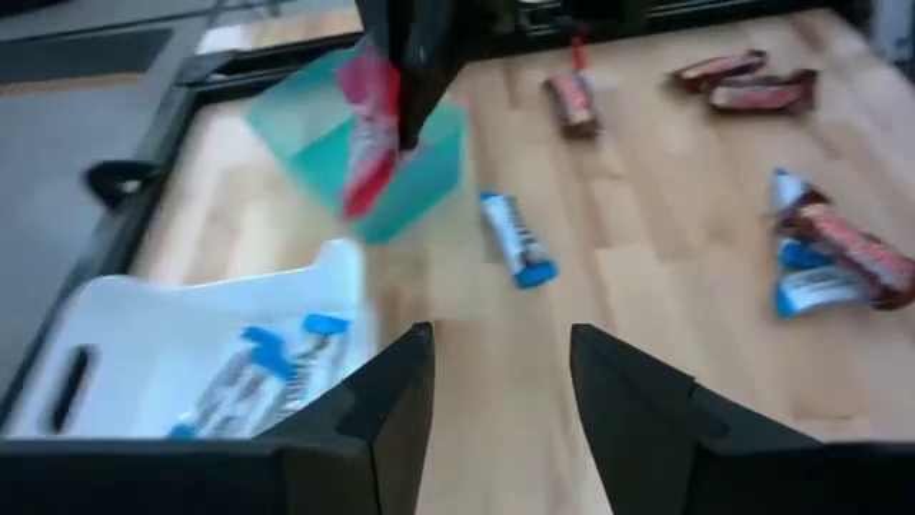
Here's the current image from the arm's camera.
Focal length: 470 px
In the OpenGL convention, where the camera looks down the negative z axis, which object has the more negative z value, the dark brown candy bar at (696, 77) or the wrinkled red packet at (366, 76)?
Answer: The dark brown candy bar.
Suppose the image were accidentally flipped horizontally. Would the wrinkled red packet at (366, 76) then show up to the right or left of the dark brown candy bar at (696, 77)?
Answer: Right.
Moving straight at a fixed speed, which of the wrinkled red packet at (366, 76) or the brown PayDay bar at (764, 93) would take the camera more seconds to touch?
Answer: The brown PayDay bar.
If objects are stored in an array ordered by image column, with index 0 at the left, which gets index 0: the wrinkled red packet at (366, 76) or the dark brown candy bar at (696, 77)?
Answer: The wrinkled red packet.
